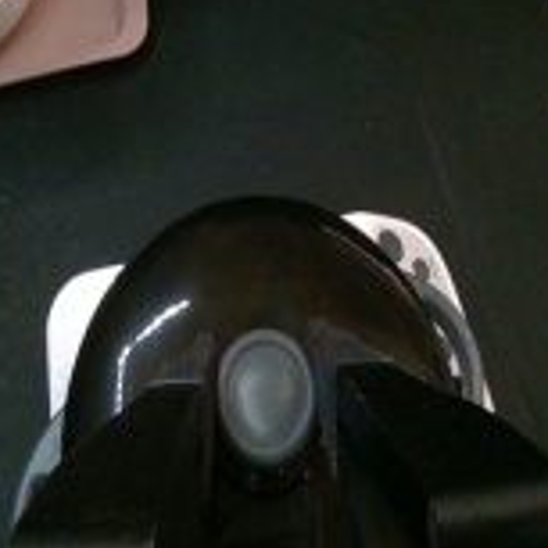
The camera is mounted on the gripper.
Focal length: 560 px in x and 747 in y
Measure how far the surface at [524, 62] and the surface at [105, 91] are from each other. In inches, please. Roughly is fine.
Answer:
10in
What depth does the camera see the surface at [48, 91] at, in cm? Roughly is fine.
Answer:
31cm
